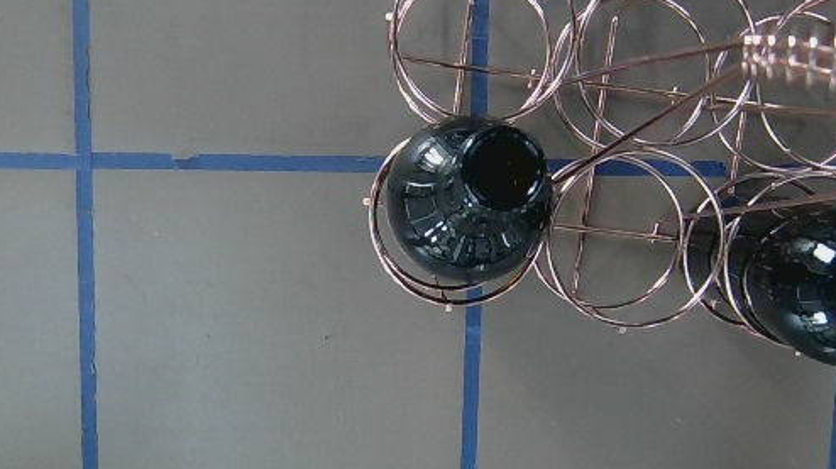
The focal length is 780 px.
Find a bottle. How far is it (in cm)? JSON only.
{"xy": [469, 192], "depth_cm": 23.4}
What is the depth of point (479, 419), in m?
0.50
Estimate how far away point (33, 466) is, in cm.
50.6
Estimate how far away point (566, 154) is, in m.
0.48
